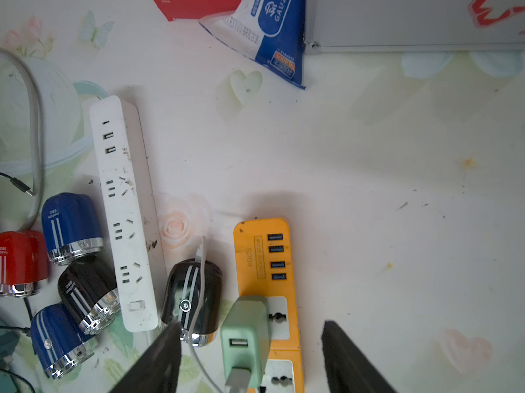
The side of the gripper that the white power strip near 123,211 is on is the left.
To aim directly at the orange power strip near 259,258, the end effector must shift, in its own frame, down.
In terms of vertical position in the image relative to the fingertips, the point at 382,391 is further down.
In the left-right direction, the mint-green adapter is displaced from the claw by 0.5 centimetres to the left.
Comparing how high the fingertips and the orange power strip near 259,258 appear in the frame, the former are lower.
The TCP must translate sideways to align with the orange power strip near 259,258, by 0.5 centimetres to the right.
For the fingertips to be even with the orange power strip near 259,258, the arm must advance 9.1 centimetres.
